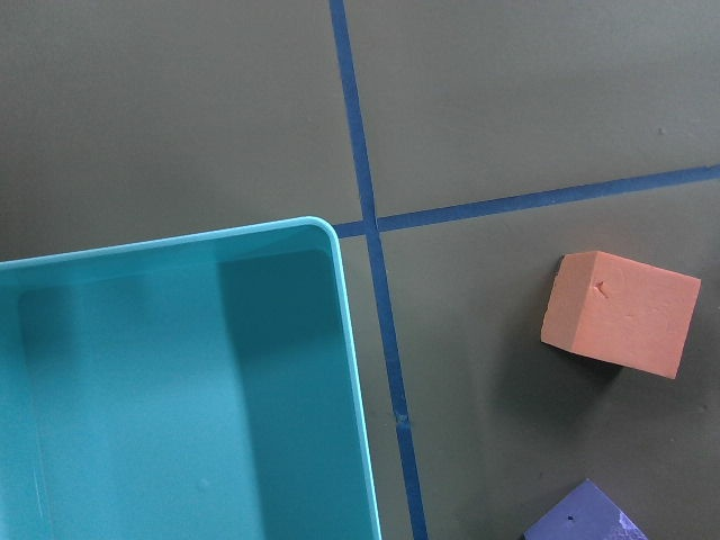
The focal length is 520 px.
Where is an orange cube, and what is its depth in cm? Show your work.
Position in the image: (619, 309)
Opposite edges: (606, 360), (633, 261)
Size in pixels = sqrt((633 - 606)^2 + (360 - 261)^2) = 103 px
Physical size ≈ 5.9 cm
Distance from the camera = focal length * physical size / size in pixels = 520 * 5.9 / 103 = 29.8 cm
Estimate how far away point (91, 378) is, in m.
0.359
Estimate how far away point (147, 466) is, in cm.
35.9
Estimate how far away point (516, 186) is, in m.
0.359
